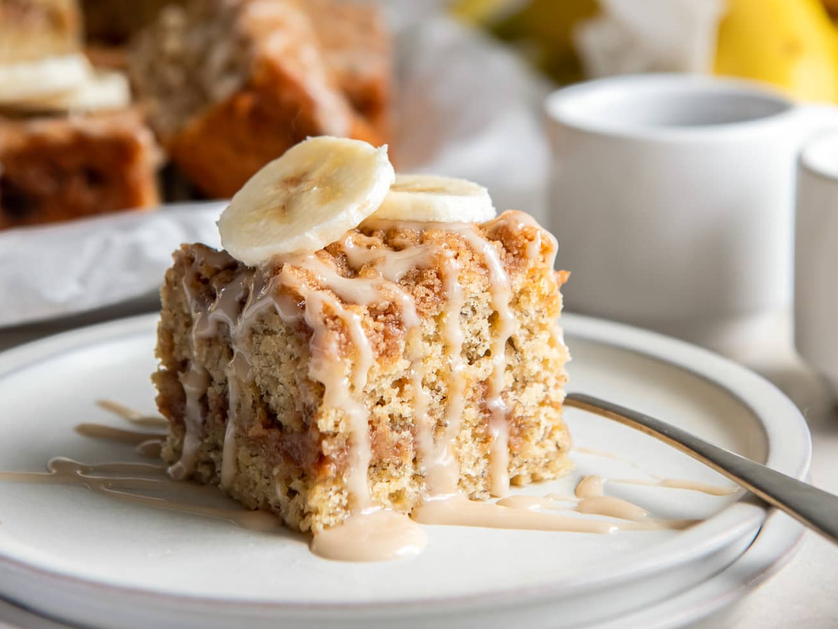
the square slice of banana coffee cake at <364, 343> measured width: 8 cm
